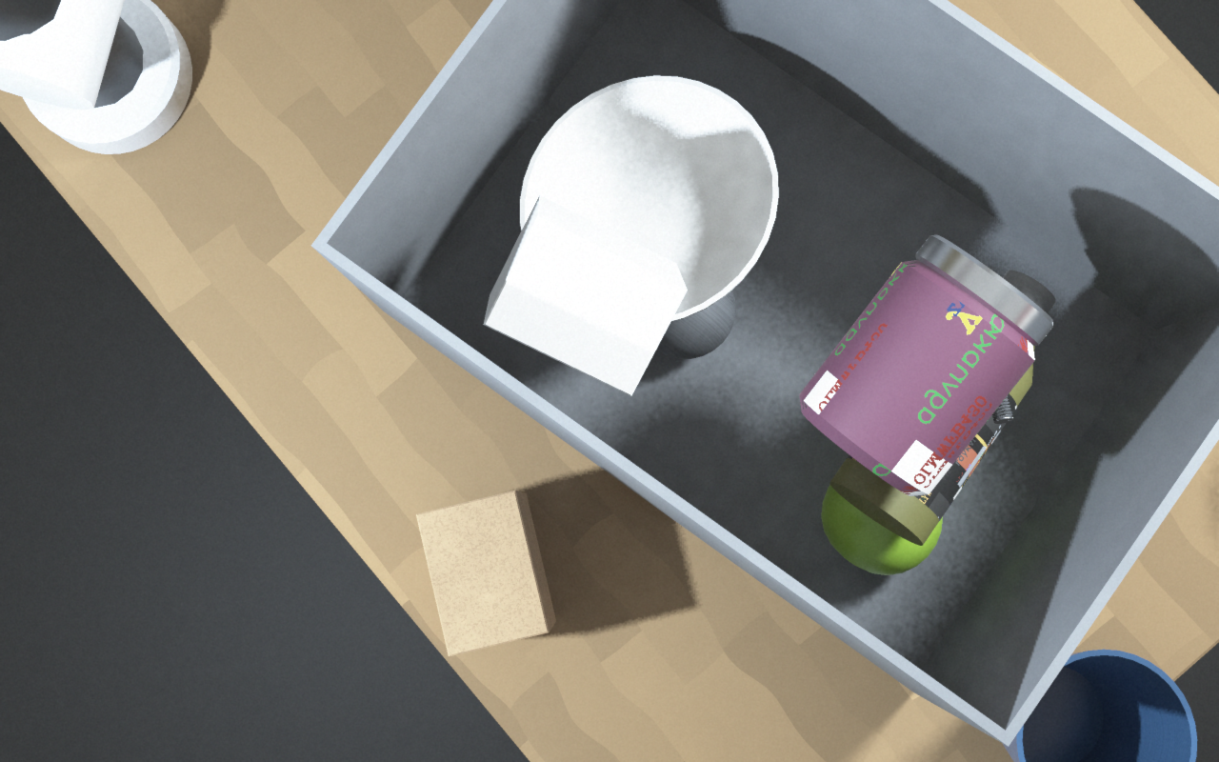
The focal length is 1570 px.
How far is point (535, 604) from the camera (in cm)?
81.5
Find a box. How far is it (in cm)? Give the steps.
Position in the image: (487, 571)
Opposite edges: (470, 501), (503, 643)
Span in the image = sqrt((503 - 470)^2 + (643 - 501)^2) = 146 px
True span: about 7.5 cm
Distance from the camera = focal length * true span / span in the image = 1570 * 7.5 / 146 = 80.7 cm
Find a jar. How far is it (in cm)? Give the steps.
Position in the image: (925, 366)
Opposite edges: (854, 457), (996, 274)
Span in the image = sqrt((996 - 854)^2 + (457 - 274)^2) = 232 px
True span: about 10.5 cm
Distance from the camera = focal length * true span / span in the image = 1570 * 10.5 / 232 = 71.1 cm
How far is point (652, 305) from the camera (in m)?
0.75
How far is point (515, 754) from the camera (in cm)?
166.2
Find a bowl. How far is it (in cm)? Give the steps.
Position in the image: (665, 177)
Opposite edges: (556, 121), (763, 247)
Span in the image = sqrt((763 - 556)^2 + (247 - 121)^2) = 242 px
True span: about 13.5 cm
Distance from the camera = focal length * true span / span in the image = 1570 * 13.5 / 242 = 87.6 cm
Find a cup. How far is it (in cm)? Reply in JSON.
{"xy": [1109, 714], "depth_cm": 89.3}
